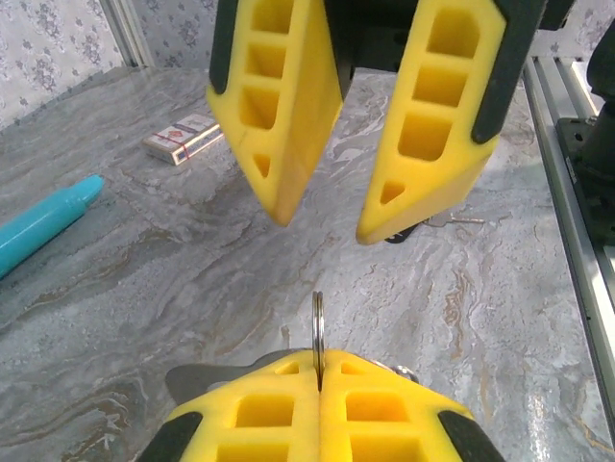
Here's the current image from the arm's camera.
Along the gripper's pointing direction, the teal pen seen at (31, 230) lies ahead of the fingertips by 23.3 cm.
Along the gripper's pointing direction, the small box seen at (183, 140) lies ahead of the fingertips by 37.7 cm.
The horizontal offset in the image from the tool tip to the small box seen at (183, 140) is 15.8 cm to the left.
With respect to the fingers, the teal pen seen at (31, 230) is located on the left.
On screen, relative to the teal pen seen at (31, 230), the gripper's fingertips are lower.
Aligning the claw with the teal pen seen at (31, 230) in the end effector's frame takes 25.8 cm to the left and 7.3 cm down.
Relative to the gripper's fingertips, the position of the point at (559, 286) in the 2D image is higher.
